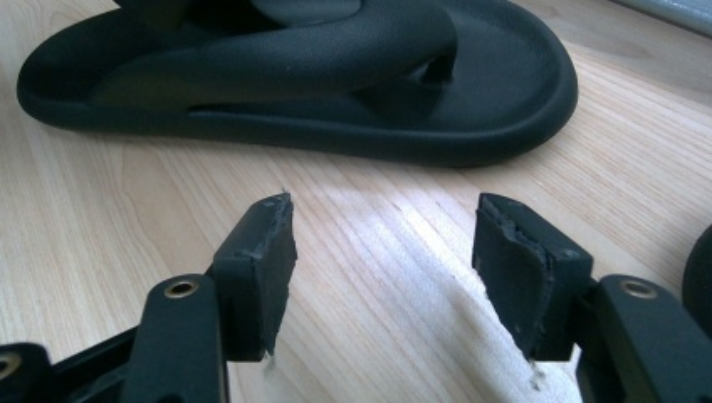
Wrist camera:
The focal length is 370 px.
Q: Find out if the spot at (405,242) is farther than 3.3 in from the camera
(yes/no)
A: yes
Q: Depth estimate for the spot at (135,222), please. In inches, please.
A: 6.7 in
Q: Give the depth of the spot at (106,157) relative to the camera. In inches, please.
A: 7.6 in
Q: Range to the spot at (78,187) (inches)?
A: 7.3 in
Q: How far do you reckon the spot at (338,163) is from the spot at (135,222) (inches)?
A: 3.9 in
